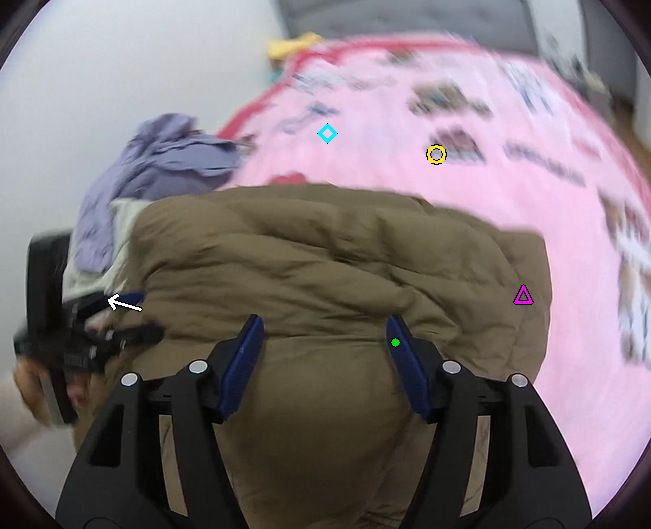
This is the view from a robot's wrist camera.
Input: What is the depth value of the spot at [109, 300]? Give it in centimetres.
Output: 19.6 centimeters.
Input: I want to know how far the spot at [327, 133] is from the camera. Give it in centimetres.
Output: 48.8 centimeters.
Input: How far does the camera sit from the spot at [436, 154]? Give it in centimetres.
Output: 35.2 centimeters.
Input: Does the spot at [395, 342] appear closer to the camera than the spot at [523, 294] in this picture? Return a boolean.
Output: True
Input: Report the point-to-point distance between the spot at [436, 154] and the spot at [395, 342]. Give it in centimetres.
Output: 35.6 centimeters.
